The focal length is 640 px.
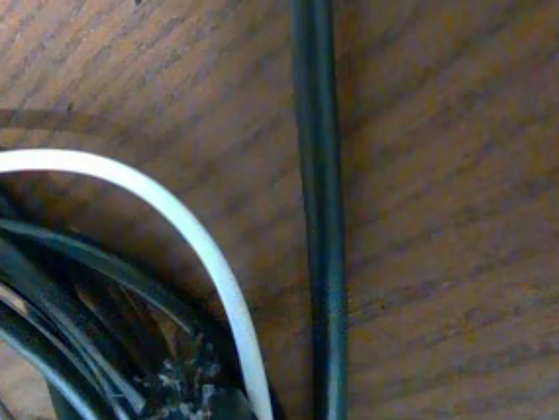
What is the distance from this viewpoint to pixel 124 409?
0.10m

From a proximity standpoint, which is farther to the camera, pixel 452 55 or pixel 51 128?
pixel 51 128

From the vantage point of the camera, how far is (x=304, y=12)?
71 millimetres

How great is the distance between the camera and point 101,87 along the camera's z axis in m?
0.09

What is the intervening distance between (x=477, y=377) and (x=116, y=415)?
0.05 m

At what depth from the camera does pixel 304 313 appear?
0.09 m

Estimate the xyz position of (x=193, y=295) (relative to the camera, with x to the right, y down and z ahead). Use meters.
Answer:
(-0.013, 0.013, 0.094)

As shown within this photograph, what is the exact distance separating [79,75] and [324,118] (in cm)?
3.8

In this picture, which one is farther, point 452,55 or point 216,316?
point 216,316

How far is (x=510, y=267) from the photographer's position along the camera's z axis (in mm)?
74

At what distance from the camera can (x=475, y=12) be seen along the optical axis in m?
0.07

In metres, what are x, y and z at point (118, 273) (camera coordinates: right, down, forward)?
(-0.024, 0.010, 0.093)

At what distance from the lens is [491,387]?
0.265 ft

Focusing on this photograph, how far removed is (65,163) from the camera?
91 millimetres

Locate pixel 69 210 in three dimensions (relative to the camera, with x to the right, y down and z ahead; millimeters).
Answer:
(-34, 0, 99)

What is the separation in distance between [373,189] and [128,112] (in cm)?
3.6

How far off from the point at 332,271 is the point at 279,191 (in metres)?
0.01

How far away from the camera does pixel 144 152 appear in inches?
3.54

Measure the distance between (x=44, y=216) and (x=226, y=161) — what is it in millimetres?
37
